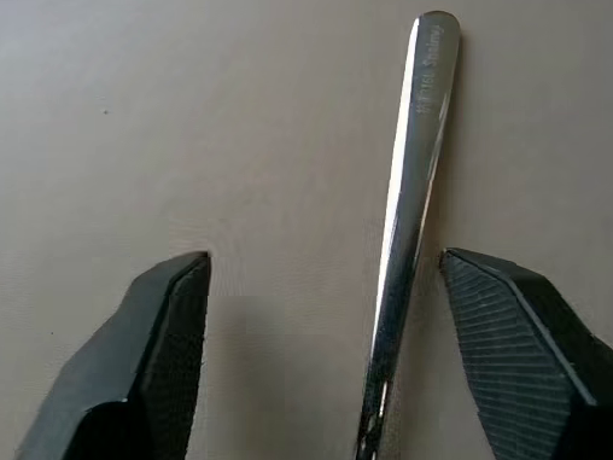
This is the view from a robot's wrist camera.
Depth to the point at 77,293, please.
about 114 millimeters
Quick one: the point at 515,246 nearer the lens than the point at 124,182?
yes
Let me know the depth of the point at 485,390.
about 83 millimeters
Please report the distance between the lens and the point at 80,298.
about 113 millimeters
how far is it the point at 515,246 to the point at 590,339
about 39 millimeters
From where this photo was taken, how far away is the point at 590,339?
about 67 millimeters
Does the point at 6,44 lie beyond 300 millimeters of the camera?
no
